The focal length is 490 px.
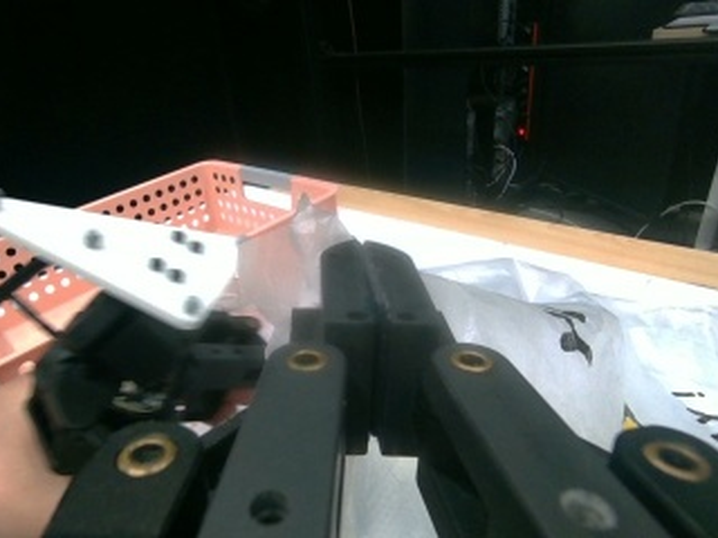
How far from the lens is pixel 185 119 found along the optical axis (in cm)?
129.2

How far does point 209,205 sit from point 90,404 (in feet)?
1.334

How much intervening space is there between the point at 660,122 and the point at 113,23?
1.537 m

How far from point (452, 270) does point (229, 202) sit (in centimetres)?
25.3

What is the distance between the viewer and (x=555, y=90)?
71.91 inches

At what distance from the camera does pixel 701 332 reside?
0.323 metres

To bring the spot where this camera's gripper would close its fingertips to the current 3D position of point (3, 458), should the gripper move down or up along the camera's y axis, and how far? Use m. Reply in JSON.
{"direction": "down", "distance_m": 0.057}

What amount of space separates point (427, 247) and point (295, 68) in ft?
3.584

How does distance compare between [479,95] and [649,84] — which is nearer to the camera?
[649,84]

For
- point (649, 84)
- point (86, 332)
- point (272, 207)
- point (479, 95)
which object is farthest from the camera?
point (479, 95)

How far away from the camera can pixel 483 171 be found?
1.888 metres

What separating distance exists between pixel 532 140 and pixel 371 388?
6.784 ft

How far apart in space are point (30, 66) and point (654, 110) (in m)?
1.669

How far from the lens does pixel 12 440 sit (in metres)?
0.153

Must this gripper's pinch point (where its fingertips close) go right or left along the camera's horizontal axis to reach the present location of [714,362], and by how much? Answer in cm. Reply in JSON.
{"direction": "right", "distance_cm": 20.6}

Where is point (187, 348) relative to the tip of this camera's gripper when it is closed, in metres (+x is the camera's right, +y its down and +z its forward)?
(-0.073, 0.027, 0.089)

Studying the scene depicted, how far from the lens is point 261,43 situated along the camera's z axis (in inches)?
54.30

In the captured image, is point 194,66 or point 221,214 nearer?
point 221,214

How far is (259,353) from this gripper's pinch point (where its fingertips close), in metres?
0.131

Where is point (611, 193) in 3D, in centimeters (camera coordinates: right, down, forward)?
(85.7, -25.7, 172.9)

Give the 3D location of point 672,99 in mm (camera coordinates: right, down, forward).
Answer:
(902, -492, 1477)

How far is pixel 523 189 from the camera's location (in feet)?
6.460

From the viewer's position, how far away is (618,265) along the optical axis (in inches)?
17.10

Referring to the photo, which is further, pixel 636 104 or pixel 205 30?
pixel 636 104

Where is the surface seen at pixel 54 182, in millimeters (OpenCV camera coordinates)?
(-682, -194, 1038)

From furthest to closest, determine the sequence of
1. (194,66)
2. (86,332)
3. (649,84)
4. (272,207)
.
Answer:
(649,84) > (194,66) > (272,207) > (86,332)

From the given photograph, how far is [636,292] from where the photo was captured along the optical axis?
38.5cm
